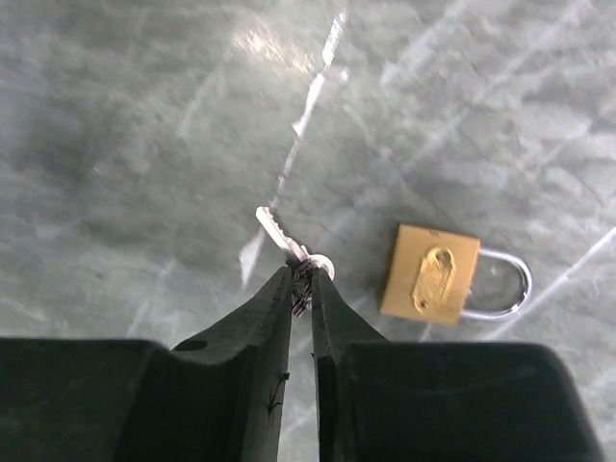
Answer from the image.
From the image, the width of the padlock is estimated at 3 centimetres.
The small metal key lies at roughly 15 centimetres from the camera.
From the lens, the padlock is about 14 centimetres away.
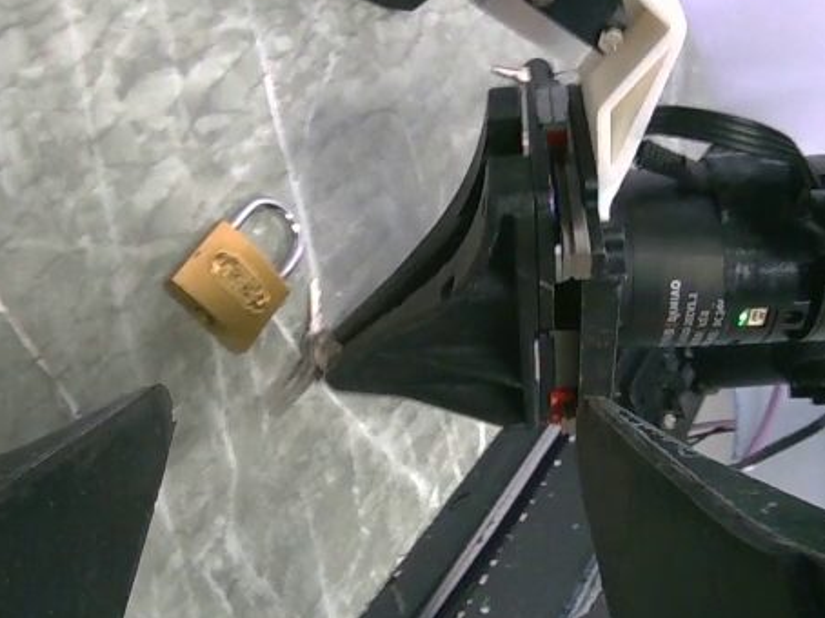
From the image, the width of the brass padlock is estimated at 4 centimetres.
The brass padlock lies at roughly 25 centimetres from the camera.
